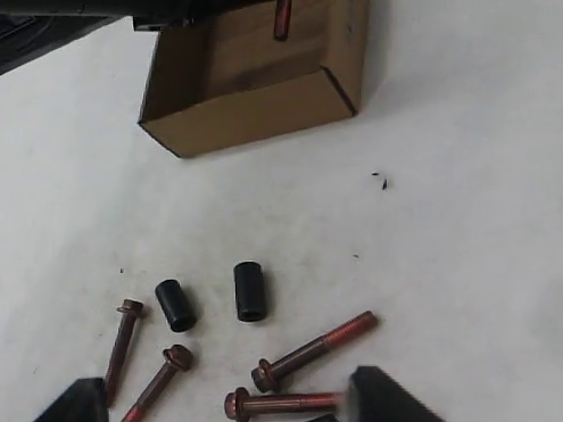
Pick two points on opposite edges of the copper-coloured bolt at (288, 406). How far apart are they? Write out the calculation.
Real size: about 6.3 cm
Opposite edges: (224, 406), (338, 406)
Size in the image = 338 - 224 = 114 px
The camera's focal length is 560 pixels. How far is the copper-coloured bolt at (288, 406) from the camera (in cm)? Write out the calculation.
Distance = focal length * real size / size in the image = 560 * 6.3 / 114 = 30.9 cm
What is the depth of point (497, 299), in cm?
26.6
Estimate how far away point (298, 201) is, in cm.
35.4
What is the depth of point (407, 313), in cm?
28.6
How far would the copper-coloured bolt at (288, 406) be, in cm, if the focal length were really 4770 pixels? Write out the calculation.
Distance = focal length * real size / size in the image = 4770 * 6.3 / 114 = 263.6 cm
